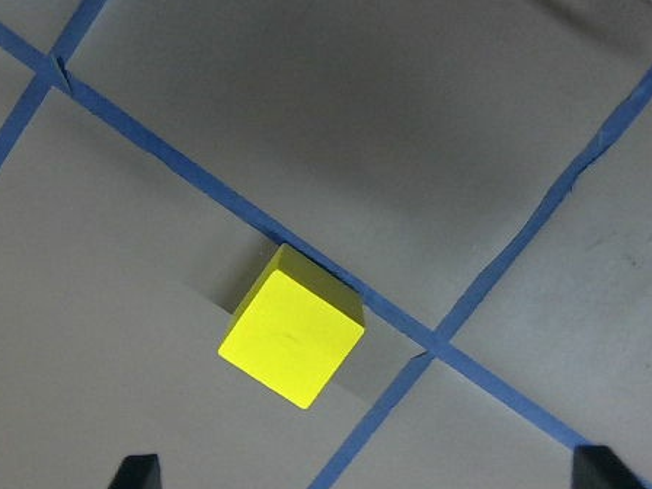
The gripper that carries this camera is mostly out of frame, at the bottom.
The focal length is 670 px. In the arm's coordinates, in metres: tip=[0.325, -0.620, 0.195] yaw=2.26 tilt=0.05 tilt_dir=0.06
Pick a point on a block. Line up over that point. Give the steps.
Block: pixel (297, 323)
Going straight down, the gripper lands at: (348, 278)
Offset right in the picture ~ -0.023 m
Offset up in the picture ~ -0.009 m
Picture right, in the arm's axes = (cos(yaw), sin(yaw)) = (cos(2.26), sin(2.26)) = (-0.636, 0.772)
Picture up, in the arm's axes = (-sin(yaw), cos(yaw)) = (-0.772, -0.636)
Move = offset right * picture right + offset up * picture up = -0.023 * (-0.636, 0.772) + (-0.009) * (-0.772, -0.636) = (0.022, -0.012) m
Target = tip + move = (0.325, -0.620) + (0.022, -0.012) = (0.347, -0.632) m
Distance to move = sqrt(0.022**2 + (-0.012)**2) = 0.025 m
Lined up already (within 0.02 m)? 0.025 >= 0.02, so no
